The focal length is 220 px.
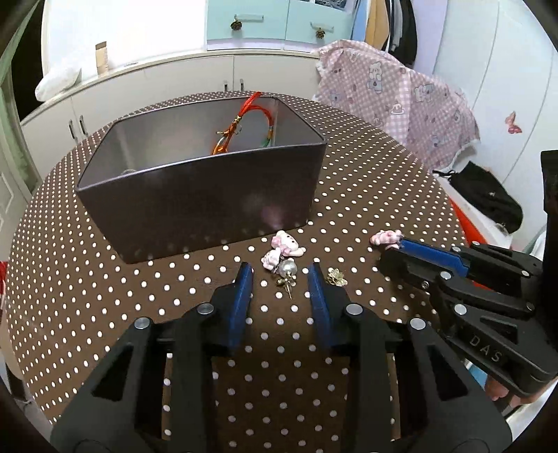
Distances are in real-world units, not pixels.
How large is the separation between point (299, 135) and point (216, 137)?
7.7 centimetres

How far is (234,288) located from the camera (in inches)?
3.63

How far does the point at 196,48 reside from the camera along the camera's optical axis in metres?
0.908

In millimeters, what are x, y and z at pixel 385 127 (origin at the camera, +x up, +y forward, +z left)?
(314, 657, -372)

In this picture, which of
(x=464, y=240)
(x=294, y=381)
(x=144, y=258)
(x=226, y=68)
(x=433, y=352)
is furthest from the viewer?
(x=226, y=68)

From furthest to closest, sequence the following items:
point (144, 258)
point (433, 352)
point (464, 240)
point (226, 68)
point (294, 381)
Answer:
point (226, 68) → point (464, 240) → point (144, 258) → point (294, 381) → point (433, 352)

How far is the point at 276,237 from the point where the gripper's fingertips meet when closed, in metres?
0.022

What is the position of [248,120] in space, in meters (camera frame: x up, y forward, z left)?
(0.083, 0.174, 0.028)

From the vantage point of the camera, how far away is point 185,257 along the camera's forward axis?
12.9cm

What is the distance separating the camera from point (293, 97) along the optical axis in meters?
0.374

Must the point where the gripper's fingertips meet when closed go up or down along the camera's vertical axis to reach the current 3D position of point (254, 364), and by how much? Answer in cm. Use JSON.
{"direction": "down", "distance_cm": 4.1}

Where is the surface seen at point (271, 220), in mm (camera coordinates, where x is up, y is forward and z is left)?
(-3, 139, 5)

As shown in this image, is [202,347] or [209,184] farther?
[209,184]

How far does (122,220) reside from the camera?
9.4 cm

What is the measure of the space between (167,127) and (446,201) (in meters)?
0.304

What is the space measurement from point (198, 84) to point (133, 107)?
29.5cm

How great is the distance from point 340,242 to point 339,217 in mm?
24

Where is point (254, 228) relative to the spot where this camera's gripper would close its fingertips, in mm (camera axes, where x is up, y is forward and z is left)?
(27, 8, 17)

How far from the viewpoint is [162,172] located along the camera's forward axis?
86mm

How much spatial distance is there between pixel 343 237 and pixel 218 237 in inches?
3.48

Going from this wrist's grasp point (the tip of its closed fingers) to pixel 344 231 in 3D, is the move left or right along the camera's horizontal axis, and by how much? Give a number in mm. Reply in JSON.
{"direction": "right", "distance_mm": 48}

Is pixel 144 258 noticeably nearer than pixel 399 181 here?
Yes

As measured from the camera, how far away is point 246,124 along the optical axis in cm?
17.6

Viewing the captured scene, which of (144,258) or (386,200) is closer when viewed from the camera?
(144,258)

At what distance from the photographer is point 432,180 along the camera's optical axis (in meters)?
0.225

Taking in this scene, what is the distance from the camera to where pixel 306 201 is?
139 millimetres

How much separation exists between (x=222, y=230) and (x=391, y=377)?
0.452 ft
